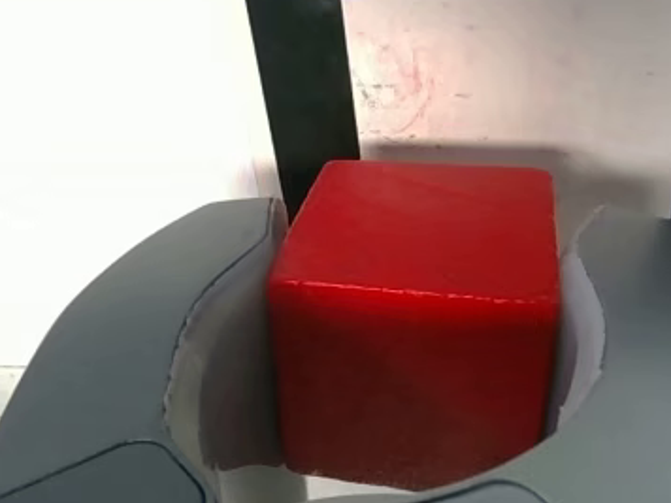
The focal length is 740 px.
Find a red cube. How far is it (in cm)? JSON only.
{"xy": [413, 315], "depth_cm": 10.1}
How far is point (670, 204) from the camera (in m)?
0.14
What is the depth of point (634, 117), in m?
0.14
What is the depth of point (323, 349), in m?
0.11
